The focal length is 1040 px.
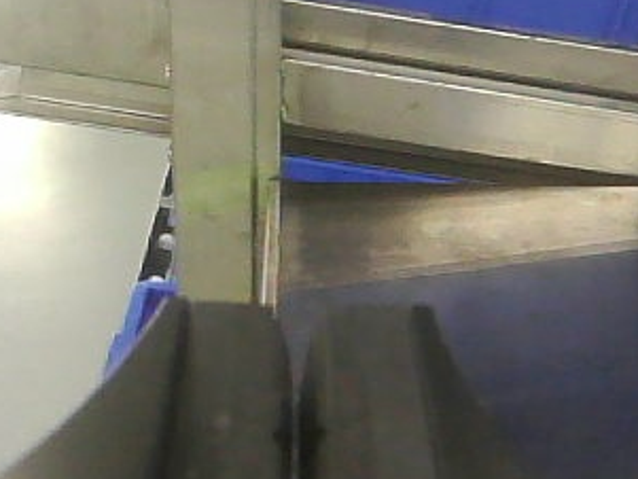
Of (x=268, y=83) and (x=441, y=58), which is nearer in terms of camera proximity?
(x=268, y=83)

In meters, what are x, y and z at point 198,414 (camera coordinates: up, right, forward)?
(-0.016, -0.011, 0.096)

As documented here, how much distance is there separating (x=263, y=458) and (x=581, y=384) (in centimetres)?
34.6

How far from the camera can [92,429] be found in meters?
0.090

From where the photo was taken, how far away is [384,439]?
0.091 meters

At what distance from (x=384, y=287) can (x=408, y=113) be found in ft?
0.497

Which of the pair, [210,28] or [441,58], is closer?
[210,28]

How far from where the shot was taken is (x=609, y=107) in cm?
63.6

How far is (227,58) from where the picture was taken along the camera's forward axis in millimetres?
571

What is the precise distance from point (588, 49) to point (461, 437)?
59.2 centimetres

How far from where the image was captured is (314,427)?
0.311ft

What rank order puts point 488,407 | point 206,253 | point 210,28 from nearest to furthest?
point 488,407 → point 210,28 → point 206,253

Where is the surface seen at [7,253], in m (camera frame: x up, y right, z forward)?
(-0.028, -0.624, 2.087)

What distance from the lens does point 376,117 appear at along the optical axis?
1.986 ft

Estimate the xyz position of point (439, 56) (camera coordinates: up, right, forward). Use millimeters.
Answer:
(112, 74, 639)

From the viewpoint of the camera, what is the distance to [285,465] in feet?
0.301

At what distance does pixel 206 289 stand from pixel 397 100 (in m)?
0.158

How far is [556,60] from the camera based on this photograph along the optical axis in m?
0.649

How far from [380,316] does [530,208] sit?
0.494 meters

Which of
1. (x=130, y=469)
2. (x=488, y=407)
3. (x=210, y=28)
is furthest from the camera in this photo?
(x=210, y=28)

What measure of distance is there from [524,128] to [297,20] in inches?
5.88

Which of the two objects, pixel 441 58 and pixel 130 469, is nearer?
pixel 130 469

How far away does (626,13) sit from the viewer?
2.382 ft
